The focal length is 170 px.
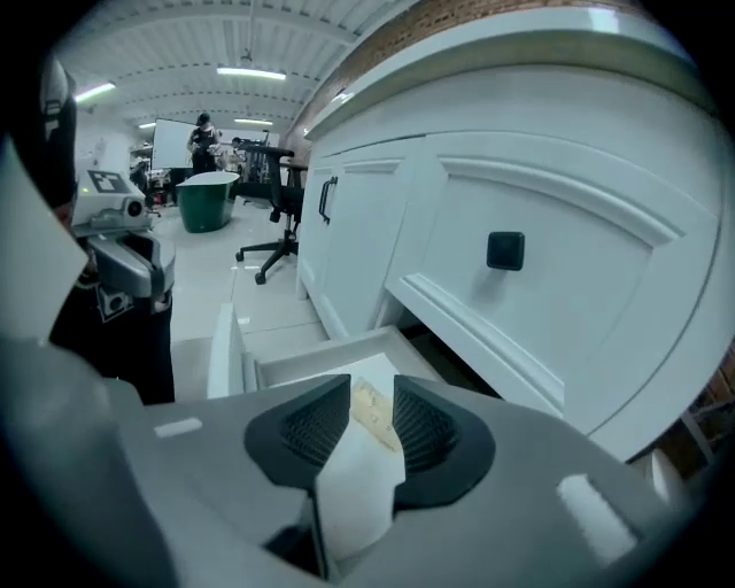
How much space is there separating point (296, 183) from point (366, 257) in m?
1.248

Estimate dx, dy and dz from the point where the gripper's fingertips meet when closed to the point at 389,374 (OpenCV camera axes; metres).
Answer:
(0.045, 0.093, 0.178)

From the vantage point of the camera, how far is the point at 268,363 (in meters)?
0.193

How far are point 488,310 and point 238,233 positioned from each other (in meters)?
2.002

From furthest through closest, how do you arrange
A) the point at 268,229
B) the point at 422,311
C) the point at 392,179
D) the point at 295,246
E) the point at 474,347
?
the point at 268,229
the point at 295,246
the point at 392,179
the point at 422,311
the point at 474,347

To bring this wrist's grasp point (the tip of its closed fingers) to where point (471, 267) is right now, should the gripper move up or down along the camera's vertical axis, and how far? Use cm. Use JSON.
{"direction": "up", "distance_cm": 7.6}

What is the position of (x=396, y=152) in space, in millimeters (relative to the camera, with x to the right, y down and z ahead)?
(42, -204, 212)

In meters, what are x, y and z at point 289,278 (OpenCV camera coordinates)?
(-0.482, -0.081, 1.013)

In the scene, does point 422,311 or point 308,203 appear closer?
point 422,311

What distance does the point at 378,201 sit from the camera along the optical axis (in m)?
0.263

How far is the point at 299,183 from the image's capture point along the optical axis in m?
1.154

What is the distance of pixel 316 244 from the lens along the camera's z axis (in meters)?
0.559

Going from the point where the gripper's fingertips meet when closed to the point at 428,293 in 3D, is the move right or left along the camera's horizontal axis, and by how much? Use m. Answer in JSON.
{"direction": "right", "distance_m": 0.077}

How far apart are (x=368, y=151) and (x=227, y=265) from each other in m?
1.175

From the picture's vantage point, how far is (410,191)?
0.662 feet

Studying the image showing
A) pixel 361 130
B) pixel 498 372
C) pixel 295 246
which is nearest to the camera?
pixel 498 372

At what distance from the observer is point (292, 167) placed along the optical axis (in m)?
1.023

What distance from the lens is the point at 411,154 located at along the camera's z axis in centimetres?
19.0

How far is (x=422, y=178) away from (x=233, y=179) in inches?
92.34

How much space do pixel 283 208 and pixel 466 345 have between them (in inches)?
40.20

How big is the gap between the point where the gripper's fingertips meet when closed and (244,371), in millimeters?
138

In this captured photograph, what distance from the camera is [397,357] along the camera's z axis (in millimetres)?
290

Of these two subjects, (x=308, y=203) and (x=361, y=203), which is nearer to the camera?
(x=361, y=203)

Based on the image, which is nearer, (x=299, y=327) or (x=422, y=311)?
(x=422, y=311)

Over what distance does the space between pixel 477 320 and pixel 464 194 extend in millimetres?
124

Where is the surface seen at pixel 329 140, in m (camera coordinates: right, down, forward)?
(-0.120, -0.461, 0.425)

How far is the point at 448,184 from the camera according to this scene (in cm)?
15.6
